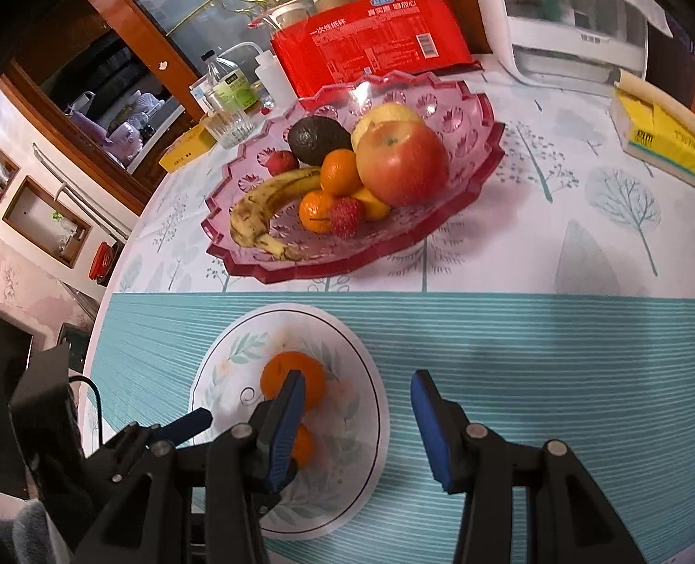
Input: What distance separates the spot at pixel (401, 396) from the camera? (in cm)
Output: About 17 cm.
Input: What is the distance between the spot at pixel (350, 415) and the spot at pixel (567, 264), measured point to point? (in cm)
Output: About 20 cm.
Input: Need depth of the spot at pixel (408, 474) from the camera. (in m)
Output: About 0.15 m.
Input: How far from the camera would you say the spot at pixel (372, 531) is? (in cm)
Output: About 13 cm.
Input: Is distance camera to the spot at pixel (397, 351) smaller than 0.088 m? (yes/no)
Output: No.
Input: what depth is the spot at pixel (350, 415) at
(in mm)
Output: About 181 mm.
